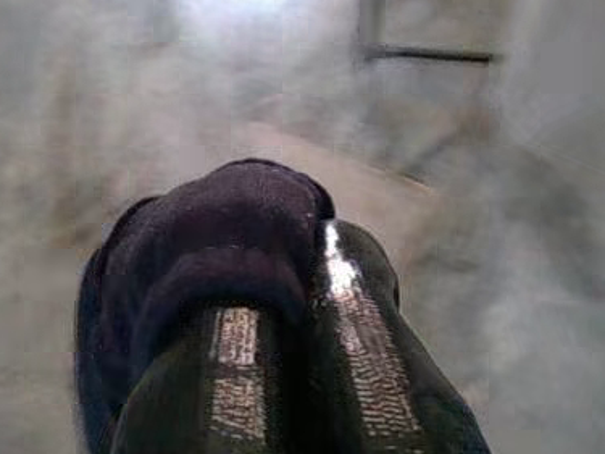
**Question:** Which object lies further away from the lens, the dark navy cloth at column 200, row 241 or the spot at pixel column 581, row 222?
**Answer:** I think the spot at pixel column 581, row 222.

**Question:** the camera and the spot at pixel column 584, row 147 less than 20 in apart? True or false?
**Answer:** false

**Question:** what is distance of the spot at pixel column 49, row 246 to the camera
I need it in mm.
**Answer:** I'd estimate 896 mm.

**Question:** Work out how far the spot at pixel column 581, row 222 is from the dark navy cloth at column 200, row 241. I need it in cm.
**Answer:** It's about 99.2 cm.

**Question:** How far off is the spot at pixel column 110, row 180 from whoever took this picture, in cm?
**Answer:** Its depth is about 97.1 cm.

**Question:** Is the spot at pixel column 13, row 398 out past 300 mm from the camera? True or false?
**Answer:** true

